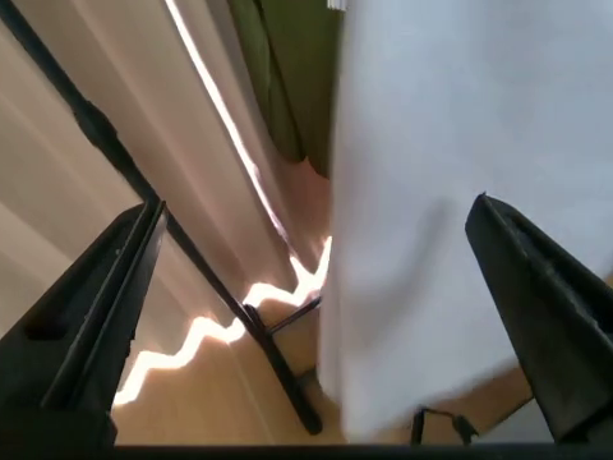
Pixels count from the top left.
The actual distance between point (x=204, y=76) and point (x=184, y=101) is close to 6cm.
Relative to the camera, point (x=204, y=212) sits at a depth of 94cm.
The depth of point (x=280, y=285) is 120cm.
Point (x=142, y=331) sits 106cm from the camera.
The real-world distance between point (x=271, y=102) and point (x=280, y=285) is approximately 58cm.
Measured from the camera, the closer of point (x=271, y=102) and point (x=281, y=357) is point (x=271, y=102).
